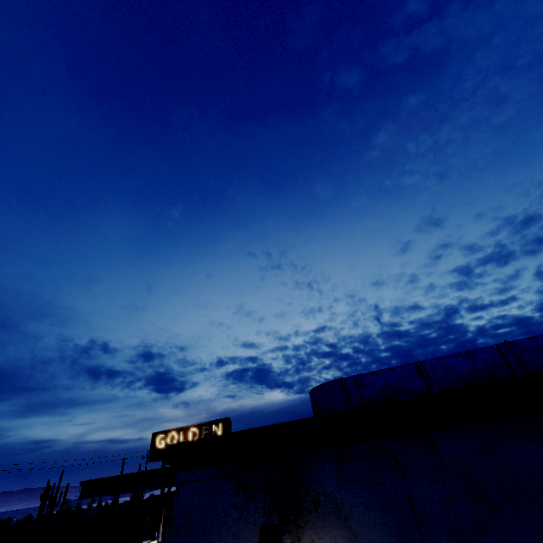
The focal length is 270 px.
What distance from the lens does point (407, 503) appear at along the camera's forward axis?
83.5 inches

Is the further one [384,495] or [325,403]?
[325,403]

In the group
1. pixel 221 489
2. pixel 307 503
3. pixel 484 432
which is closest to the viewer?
pixel 484 432

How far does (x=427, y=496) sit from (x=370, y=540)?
1.81 feet

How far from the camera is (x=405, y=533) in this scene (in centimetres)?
204

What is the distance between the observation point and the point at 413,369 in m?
3.46

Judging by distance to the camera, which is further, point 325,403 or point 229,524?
point 325,403

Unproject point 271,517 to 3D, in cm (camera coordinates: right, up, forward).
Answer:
(0, -216, 238)

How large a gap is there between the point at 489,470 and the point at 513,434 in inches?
13.3

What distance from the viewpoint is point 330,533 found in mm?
2191

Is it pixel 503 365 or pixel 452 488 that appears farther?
pixel 503 365

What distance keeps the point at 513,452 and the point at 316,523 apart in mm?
1645

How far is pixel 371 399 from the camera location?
3453 millimetres

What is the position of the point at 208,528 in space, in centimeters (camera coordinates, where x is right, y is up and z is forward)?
(-58, -237, 251)

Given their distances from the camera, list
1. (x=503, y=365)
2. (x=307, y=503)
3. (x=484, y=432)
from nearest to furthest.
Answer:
(x=484, y=432) < (x=307, y=503) < (x=503, y=365)

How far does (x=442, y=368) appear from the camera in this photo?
11.0 feet

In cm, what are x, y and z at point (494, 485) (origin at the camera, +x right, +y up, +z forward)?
(165, -158, 201)

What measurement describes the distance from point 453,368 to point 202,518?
3183 mm

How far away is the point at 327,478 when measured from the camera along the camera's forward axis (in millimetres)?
2385

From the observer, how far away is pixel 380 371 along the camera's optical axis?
3584mm

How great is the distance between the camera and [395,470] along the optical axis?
7.38 ft

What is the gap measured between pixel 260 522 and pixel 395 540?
3.64 feet

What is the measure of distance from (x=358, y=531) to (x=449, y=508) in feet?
2.32
